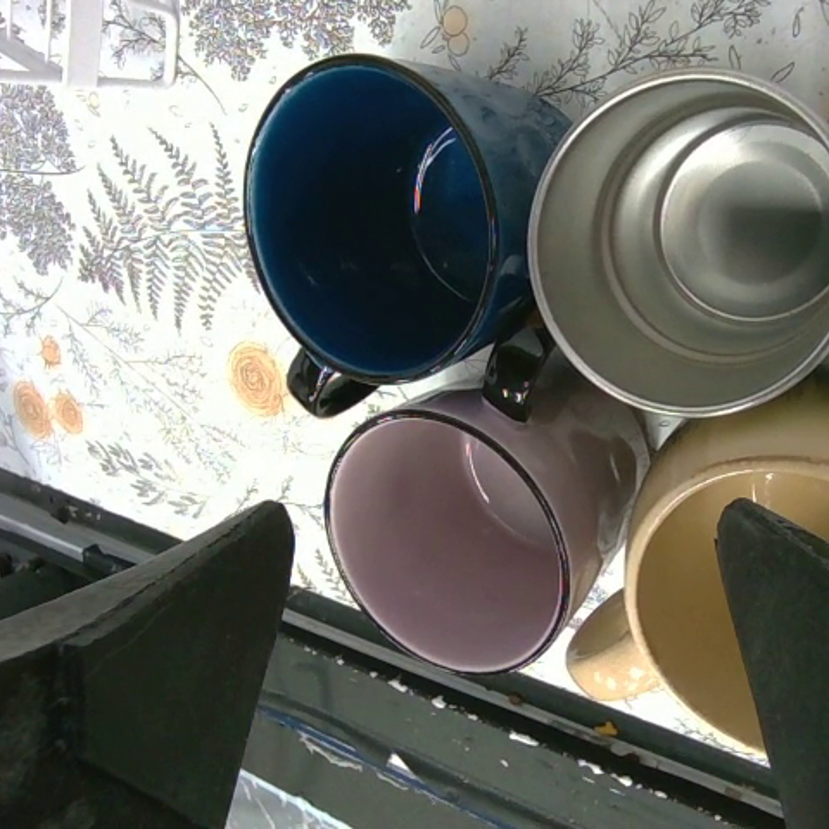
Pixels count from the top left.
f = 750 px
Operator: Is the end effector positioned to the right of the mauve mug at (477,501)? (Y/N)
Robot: Y
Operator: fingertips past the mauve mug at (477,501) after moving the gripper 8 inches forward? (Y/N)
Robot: Y
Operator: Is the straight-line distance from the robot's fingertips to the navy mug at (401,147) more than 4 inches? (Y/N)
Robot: Y
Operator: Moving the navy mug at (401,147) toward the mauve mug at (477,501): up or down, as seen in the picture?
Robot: Down
